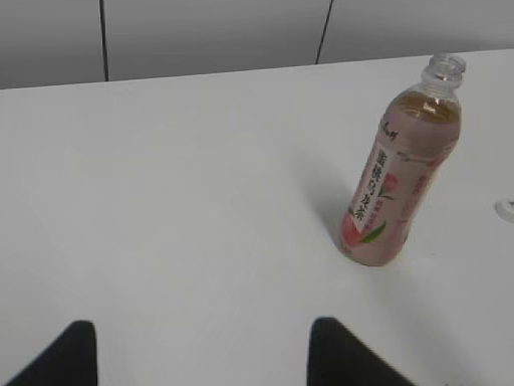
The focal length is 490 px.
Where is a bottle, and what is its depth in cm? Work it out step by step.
Position in the image: (399, 172)
Edges: (352, 260), (457, 56)
Size in the image = √((457 − 352)² + (260 − 56)²) = 229 px
True size ≈ 20.8 cm
Depth = focal length × true size ÷ size in the image = 490 × 20.8 ÷ 229 = 44.5 cm
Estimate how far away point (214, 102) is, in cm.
70.6
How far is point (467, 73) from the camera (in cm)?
81.8
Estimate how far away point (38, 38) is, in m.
0.742
